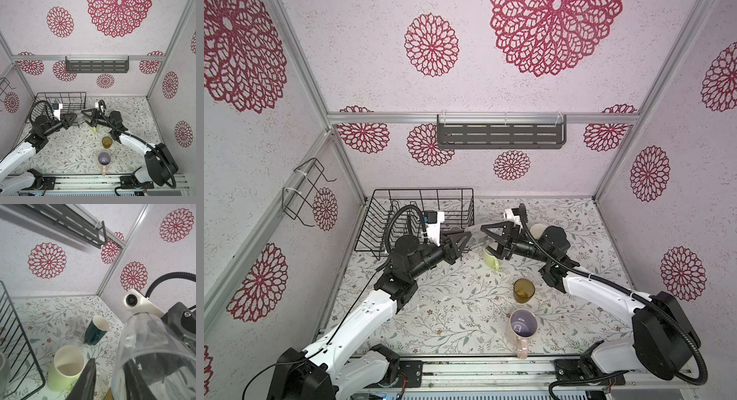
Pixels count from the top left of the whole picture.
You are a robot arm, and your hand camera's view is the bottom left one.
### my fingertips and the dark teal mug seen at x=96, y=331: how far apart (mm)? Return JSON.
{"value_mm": 354}

